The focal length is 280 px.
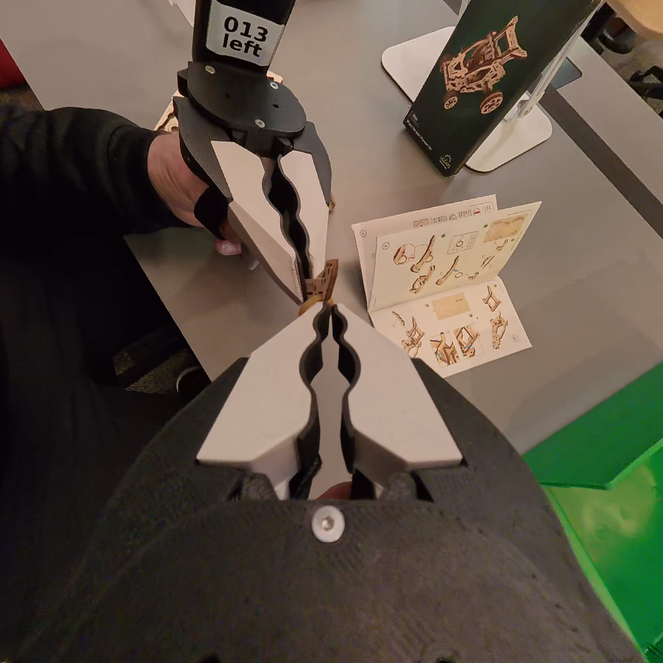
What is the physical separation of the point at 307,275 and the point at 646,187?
0.544 meters

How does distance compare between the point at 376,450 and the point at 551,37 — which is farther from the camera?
the point at 551,37

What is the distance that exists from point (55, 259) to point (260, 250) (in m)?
0.256

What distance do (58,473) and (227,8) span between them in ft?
1.131

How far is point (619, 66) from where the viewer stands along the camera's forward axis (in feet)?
5.095

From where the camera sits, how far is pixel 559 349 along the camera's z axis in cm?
31.0

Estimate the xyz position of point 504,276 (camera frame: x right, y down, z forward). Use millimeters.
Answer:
(202, -64, 325)

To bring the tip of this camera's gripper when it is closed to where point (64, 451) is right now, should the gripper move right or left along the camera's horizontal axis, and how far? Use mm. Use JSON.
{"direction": "left", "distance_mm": 227}

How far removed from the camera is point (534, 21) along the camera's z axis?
0.755 feet

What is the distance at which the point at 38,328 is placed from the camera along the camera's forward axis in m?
0.248

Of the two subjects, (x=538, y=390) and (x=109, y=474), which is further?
(x=538, y=390)

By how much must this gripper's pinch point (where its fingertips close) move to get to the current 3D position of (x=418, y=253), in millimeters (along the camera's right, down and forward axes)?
(77, -55, 97)

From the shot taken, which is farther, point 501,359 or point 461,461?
point 501,359

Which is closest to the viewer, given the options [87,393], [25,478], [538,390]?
[25,478]

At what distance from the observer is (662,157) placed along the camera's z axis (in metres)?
0.414

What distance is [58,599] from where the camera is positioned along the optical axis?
22.8 centimetres

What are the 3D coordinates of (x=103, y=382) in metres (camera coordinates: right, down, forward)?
(-0.250, 0.056, 0.305)

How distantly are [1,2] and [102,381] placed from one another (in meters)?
0.453

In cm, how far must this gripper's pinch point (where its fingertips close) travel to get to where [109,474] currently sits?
26.4

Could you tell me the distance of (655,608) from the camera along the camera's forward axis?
253 millimetres

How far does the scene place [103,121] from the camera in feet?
0.697

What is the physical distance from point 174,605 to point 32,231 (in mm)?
354

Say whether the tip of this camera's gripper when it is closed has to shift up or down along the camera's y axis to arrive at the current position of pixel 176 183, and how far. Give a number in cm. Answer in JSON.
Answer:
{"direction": "up", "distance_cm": 9.3}

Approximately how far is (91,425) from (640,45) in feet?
9.864

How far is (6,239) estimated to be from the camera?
25.7 centimetres

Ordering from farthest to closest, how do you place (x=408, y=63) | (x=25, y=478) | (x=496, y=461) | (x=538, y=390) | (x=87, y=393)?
(x=408, y=63), (x=538, y=390), (x=87, y=393), (x=25, y=478), (x=496, y=461)

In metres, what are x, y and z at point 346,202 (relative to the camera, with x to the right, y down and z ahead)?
(0.017, -0.148, 0.320)
